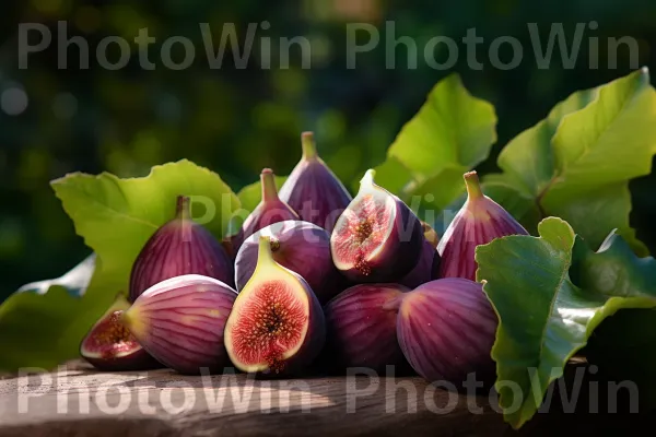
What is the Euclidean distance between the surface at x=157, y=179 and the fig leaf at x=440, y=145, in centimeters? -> Just about 17.5 centimeters.
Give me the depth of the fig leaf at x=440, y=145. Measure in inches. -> Maybe 31.6 inches.
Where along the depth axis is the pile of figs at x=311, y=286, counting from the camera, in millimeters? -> Roughly 632 millimeters from the viewpoint.
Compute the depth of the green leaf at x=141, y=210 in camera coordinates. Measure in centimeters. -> I'd say 71.7 centimeters.
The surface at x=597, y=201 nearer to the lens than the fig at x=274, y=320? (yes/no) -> no
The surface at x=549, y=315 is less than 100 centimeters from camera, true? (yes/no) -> yes
